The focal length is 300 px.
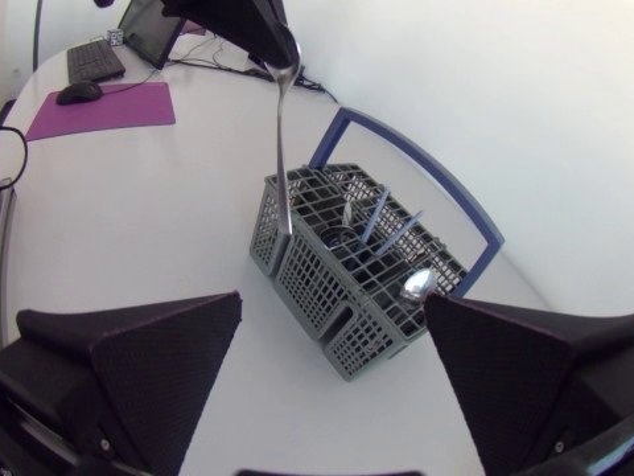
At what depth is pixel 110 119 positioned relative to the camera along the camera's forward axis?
1.558 feet

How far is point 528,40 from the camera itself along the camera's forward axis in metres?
0.437

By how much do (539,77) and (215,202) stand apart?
2.310 feet

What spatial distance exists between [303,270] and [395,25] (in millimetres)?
792

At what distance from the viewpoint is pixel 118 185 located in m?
0.382

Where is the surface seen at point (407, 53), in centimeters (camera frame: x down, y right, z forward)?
(-51.4, 24.7, 69.8)

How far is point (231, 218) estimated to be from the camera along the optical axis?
0.420 metres

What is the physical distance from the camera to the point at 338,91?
933 mm

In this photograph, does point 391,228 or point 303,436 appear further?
point 391,228

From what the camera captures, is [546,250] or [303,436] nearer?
[303,436]

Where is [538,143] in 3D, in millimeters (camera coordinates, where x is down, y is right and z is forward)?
(-204, 485, 506)

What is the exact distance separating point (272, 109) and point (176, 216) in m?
0.467

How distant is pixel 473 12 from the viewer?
0.511 meters

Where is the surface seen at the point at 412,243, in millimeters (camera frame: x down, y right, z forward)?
(7, 103, 313)

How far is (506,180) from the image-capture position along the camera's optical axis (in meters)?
0.590

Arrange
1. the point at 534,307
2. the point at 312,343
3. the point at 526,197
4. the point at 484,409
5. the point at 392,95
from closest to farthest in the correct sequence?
the point at 484,409 → the point at 312,343 → the point at 534,307 → the point at 526,197 → the point at 392,95

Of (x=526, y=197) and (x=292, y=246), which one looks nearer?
(x=292, y=246)

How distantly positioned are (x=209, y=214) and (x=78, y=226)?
19.6 cm

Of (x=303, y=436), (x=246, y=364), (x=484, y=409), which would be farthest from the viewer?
(x=246, y=364)

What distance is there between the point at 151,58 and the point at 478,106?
0.930 m

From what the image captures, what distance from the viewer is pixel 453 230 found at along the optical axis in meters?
0.608

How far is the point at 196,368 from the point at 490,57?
2.566ft

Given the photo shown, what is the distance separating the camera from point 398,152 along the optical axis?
797mm
